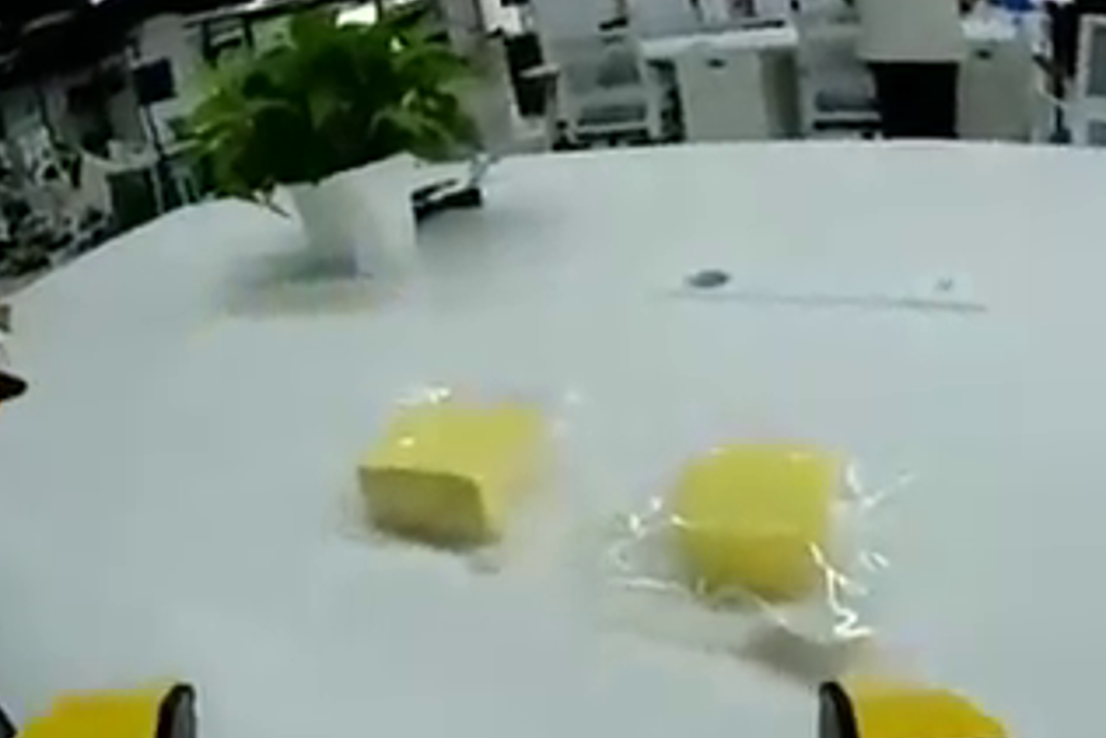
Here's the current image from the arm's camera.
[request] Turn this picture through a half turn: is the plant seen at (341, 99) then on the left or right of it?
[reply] right
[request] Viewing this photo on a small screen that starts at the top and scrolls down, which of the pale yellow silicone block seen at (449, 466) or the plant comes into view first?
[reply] the plant
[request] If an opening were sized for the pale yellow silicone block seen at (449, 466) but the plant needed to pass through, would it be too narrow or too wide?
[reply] too narrow
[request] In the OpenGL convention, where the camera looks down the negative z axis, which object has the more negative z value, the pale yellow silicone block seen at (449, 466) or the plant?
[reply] the plant
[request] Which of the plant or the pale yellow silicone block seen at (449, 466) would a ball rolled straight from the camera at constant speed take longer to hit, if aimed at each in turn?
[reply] the plant
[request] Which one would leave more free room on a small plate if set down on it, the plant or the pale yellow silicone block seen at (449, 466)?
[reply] the pale yellow silicone block
